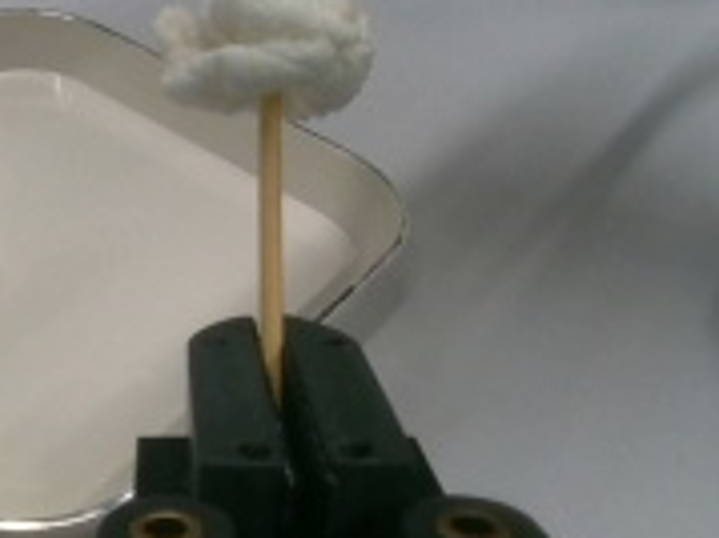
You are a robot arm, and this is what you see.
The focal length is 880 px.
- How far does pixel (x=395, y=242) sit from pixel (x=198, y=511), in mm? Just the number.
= 151
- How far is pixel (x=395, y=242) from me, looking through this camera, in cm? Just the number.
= 21.9
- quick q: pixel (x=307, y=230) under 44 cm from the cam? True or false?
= true
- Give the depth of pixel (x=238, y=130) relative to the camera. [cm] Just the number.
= 25.4
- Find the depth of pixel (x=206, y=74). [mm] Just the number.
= 134
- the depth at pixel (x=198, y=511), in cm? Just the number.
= 7.2
